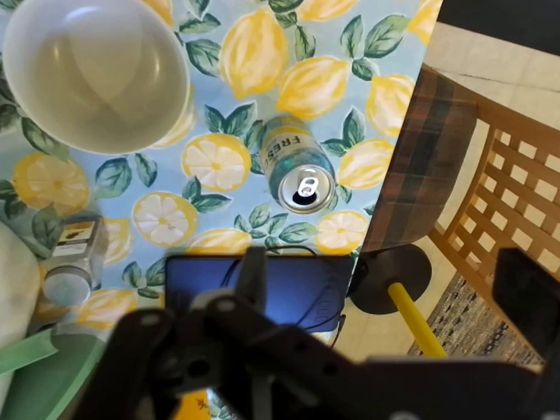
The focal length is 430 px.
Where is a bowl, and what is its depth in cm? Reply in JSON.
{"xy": [93, 54], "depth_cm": 40.4}
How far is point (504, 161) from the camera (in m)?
0.872
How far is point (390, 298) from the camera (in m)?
1.719
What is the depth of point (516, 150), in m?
0.840
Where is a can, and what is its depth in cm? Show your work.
Pixel: (295, 164)
Endpoints: (265, 175), (325, 154)
Span in the image = sqrt((325 - 265)**2 + (175 - 154)**2) = 64 px
True span ~ 6.0 cm
Depth = focal length * true span / span in the image = 430 * 6.0 / 64 = 40.3 cm
